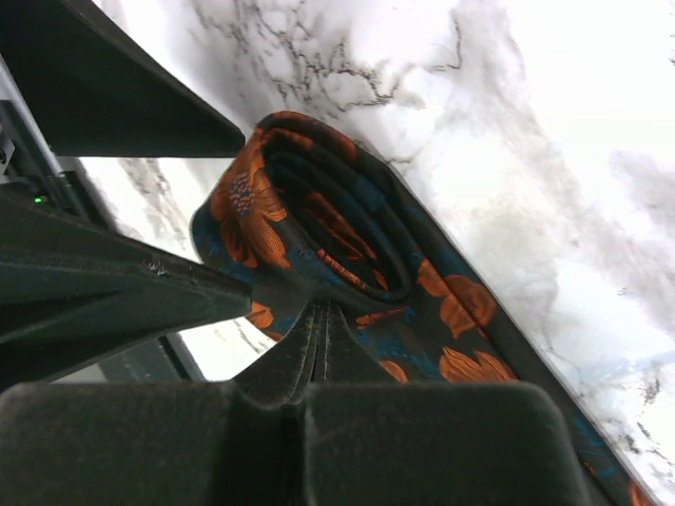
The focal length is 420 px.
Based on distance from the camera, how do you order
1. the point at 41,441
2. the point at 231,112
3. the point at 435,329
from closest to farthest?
the point at 41,441, the point at 435,329, the point at 231,112

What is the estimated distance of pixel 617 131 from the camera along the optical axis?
115mm

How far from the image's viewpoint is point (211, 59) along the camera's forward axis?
0.198m

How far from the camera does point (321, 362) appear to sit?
0.297ft

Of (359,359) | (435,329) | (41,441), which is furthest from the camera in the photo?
(435,329)

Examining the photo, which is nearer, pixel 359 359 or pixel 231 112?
pixel 359 359

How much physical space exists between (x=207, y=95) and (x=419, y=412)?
21.1cm

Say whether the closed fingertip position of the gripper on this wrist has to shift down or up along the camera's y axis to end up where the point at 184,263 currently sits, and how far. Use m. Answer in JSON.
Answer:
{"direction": "up", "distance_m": 0.017}

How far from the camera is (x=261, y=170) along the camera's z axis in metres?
0.130

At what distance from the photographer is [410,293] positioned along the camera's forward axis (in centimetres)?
15.7

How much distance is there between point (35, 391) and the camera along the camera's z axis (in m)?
0.034

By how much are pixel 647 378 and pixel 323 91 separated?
0.153 meters

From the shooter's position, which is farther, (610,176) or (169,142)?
(169,142)

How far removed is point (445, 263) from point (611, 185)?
0.057 metres

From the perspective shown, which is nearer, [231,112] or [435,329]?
[435,329]

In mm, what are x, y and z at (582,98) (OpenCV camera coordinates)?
(70, -45, 118)

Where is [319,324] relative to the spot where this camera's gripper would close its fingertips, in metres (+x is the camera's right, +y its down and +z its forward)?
(0.000, 0.000, -0.031)

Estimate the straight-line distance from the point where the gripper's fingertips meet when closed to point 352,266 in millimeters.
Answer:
19

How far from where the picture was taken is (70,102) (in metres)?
0.150

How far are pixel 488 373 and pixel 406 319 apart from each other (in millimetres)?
36

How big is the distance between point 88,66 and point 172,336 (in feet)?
0.703

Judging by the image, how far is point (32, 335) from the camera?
0.367 feet

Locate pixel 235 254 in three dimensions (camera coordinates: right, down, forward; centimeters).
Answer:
(-3.7, 0.0, 14.5)

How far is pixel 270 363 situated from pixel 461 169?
0.313 feet

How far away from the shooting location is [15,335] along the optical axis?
100 millimetres

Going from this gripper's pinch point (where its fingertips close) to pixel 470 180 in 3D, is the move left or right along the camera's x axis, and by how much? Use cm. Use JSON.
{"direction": "right", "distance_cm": 5.1}

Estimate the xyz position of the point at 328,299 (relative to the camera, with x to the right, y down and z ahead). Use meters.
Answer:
(-0.004, 0.015, 0.140)
